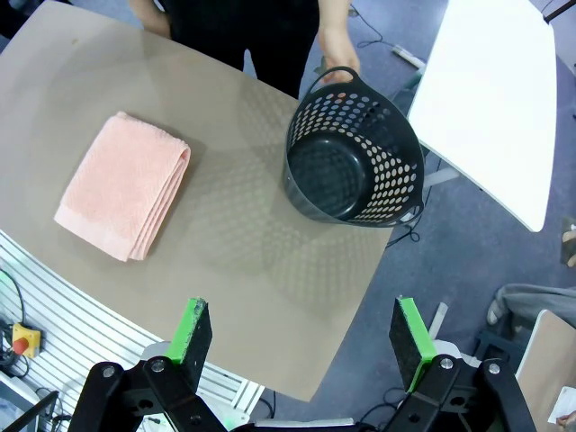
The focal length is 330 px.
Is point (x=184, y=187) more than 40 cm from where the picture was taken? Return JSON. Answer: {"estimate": true}
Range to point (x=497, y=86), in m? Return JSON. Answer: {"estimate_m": 0.866}
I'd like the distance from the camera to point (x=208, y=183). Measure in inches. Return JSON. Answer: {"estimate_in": 26.0}
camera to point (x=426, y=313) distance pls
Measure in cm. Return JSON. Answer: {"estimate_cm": 172.0}
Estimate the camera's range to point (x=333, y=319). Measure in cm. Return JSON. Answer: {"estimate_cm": 68.0}
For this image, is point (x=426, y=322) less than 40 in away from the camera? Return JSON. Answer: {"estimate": false}
